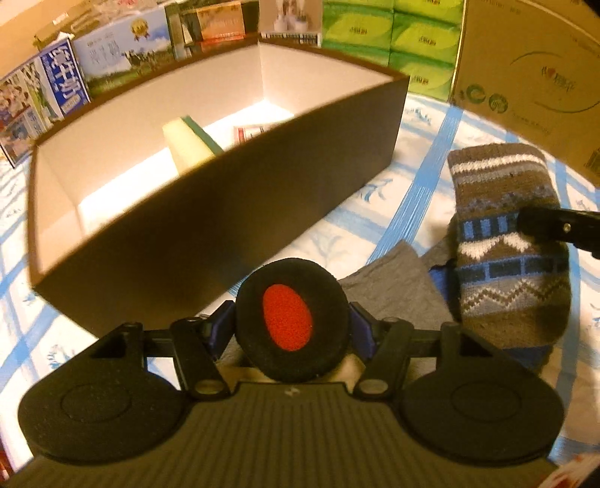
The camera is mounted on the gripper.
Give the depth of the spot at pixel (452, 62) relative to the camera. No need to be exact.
That's 39 centimeters.

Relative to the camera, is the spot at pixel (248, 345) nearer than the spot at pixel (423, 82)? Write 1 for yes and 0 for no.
1

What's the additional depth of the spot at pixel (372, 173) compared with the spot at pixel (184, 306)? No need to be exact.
That's about 10 centimeters.

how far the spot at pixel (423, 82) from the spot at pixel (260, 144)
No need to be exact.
~47 centimeters

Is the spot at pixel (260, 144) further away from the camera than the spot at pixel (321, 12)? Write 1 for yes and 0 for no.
0

